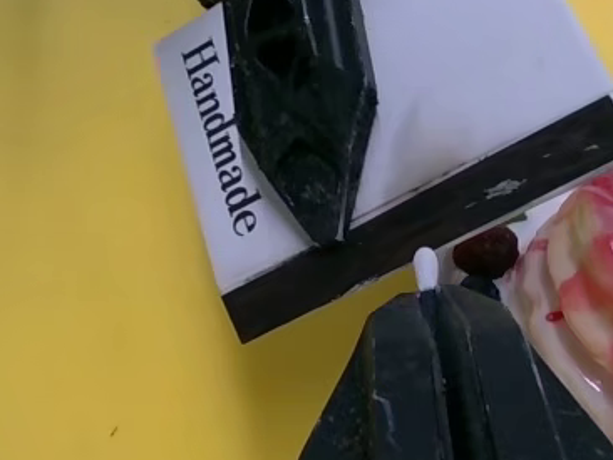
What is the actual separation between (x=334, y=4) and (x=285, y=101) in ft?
0.071

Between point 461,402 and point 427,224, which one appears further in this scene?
point 427,224

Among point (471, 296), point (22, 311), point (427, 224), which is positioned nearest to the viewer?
point (471, 296)

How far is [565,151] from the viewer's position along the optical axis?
0.365 feet

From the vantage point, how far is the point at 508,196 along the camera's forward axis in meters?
0.114

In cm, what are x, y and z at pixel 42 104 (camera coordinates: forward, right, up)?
(23.4, -8.9, 4.3)

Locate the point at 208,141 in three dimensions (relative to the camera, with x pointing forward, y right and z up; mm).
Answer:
(149, -21, 20)

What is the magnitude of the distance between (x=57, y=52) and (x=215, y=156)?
0.430 ft

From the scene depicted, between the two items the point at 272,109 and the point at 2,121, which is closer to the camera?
the point at 272,109

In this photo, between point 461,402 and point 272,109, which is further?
point 272,109

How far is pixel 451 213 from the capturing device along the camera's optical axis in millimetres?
118

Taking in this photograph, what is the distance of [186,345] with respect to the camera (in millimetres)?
197

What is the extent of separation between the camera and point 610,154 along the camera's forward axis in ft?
0.356

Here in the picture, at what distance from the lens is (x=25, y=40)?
24.7 centimetres

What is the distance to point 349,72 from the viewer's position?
0.407 feet

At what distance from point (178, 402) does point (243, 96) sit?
0.095 metres

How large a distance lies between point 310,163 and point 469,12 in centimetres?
4.3

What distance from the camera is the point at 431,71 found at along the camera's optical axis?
126 millimetres

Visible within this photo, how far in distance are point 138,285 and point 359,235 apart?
102 millimetres

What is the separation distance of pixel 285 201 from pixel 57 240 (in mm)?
106

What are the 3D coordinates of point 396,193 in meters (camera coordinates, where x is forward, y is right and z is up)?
(0.123, 0.017, 0.007)

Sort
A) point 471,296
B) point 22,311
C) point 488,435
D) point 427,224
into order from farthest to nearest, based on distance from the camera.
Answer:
point 22,311, point 427,224, point 471,296, point 488,435

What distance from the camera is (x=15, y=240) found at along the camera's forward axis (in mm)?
204
